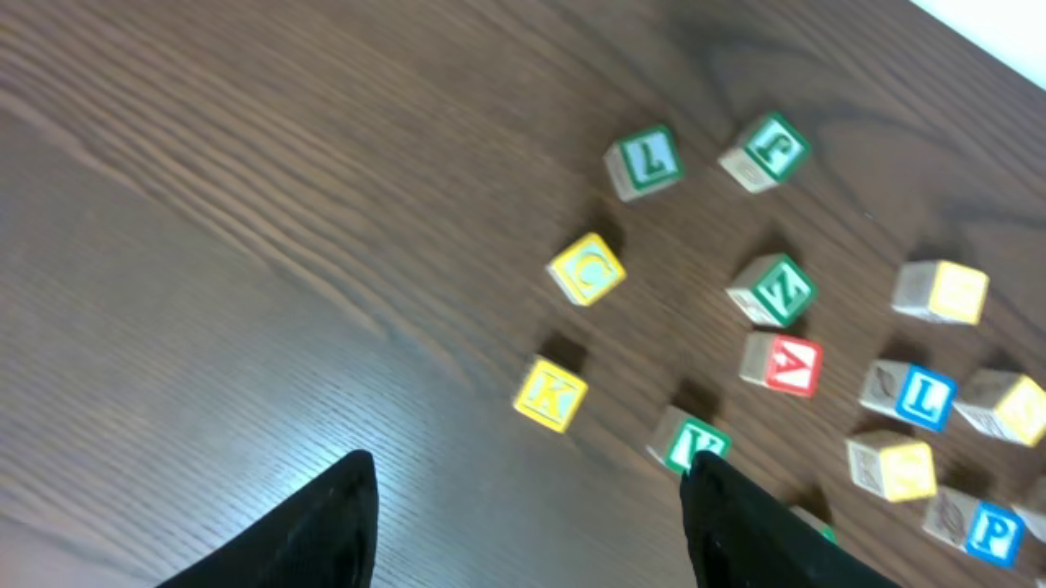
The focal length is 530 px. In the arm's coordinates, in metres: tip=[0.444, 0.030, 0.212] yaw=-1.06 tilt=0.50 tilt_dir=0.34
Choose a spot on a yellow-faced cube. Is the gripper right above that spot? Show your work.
Yellow-faced cube: pixel (585, 270)
Spot straight below the gripper: (487, 366)
Gap right in the picture ≈ 0.051 m
Gap up in the picture ≈ 0.055 m
Picture right, in the arm's axes = (cos(yaw), sin(yaw)) = (cos(-1.06), sin(-1.06)) = (0.489, -0.872)
Picture up, in the arm's axes = (-sin(yaw), cos(yaw)) = (0.872, 0.489)
Move = gap right × picture right + gap up × picture up = 0.051 × (0.489, -0.872) + 0.055 × (0.872, 0.489) = (0.073, -0.018) m
Goal = tip + move = (0.444, 0.030) + (0.073, -0.018) = (0.517, 0.012) m
Length of the move = √(0.073² + (-0.018)²) = 0.075 m
Lined up (within 0.02 m)? 0.075 ≥ 0.02, so no
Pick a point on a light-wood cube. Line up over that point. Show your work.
Light-wood cube: pixel (891, 458)
Spot straight below the gripper: (487, 366)
Gap right in the picture ≈ 0.227 m
Gap up in the picture ≈ -0.048 m
Picture right, in the arm's axes = (cos(yaw), sin(yaw)) = (cos(-1.06), sin(-1.06)) = (0.489, -0.872)
Picture up, in the arm's axes = (-sin(yaw), cos(yaw)) = (0.872, 0.489)
Move = gap right × picture right + gap up × picture up = 0.227 × (0.489, -0.872) + (-0.048) × (0.872, 0.489) = (0.069, -0.221) m
Goal = tip + move = (0.444, 0.030) + (0.069, -0.221) = (0.513, -0.191) m
Length of the move = √(0.069² + (-0.221)²) = 0.232 m
Lined up before moving (within 0.02 m)? 0.232 ≥ 0.02, so no
